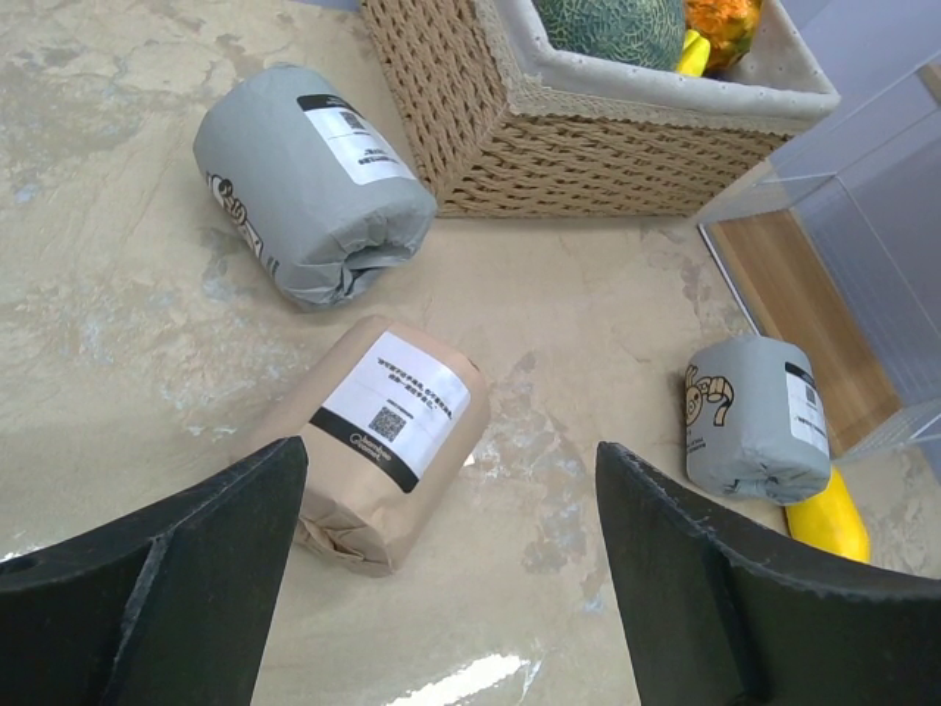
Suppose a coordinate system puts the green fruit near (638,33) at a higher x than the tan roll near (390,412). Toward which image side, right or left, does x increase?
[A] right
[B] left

A

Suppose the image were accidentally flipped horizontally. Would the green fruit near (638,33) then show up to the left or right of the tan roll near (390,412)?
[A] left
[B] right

A

